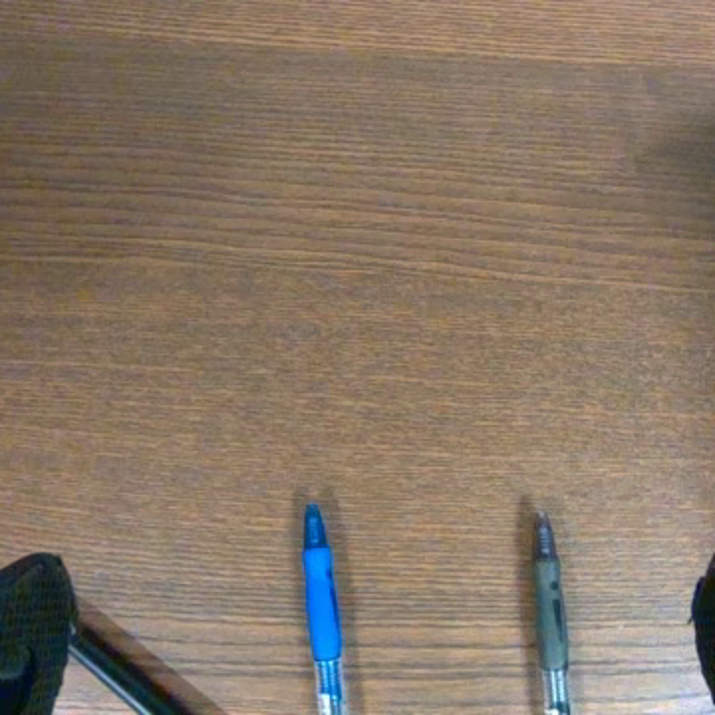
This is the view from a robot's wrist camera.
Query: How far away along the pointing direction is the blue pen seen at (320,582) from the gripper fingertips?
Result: 11.2 centimetres
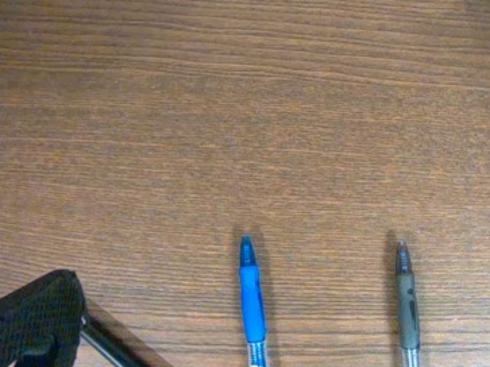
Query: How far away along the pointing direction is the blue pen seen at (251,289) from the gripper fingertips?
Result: 11.2 centimetres
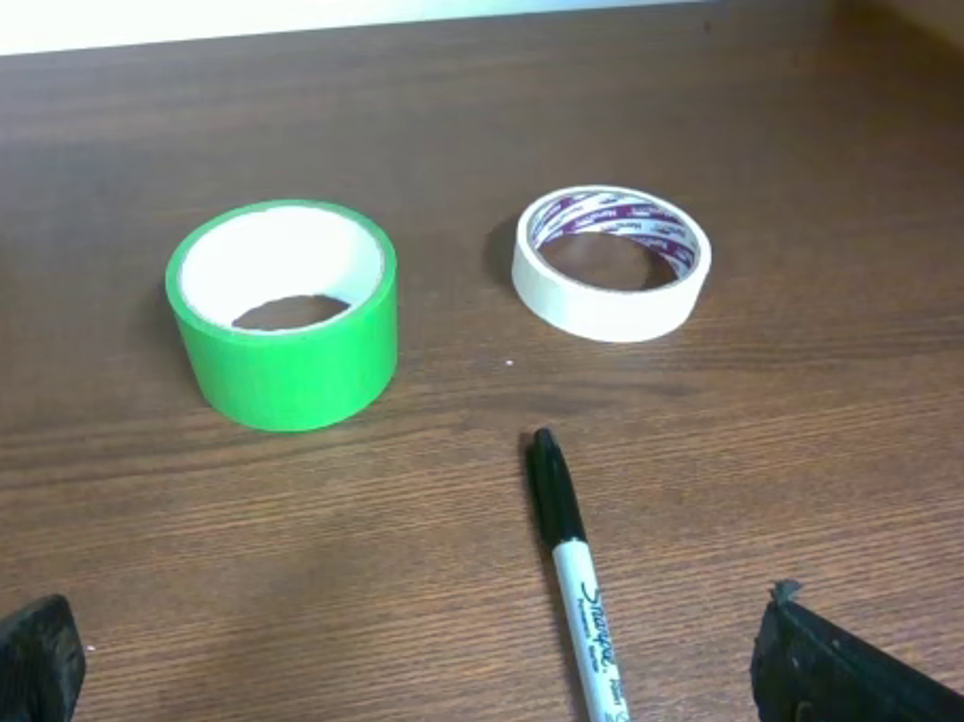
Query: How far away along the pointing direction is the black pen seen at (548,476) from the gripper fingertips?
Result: 14.4 centimetres
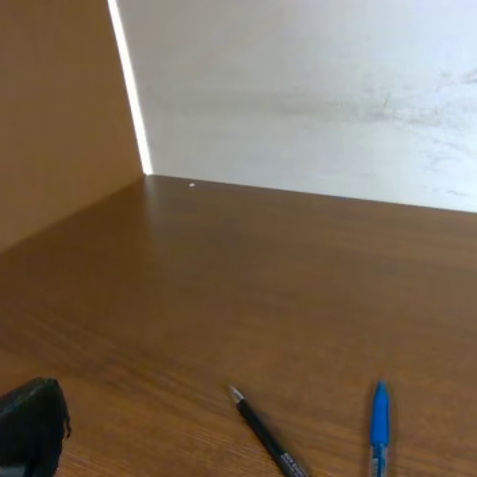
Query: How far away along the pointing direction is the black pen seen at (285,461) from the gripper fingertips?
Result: 11.4 centimetres
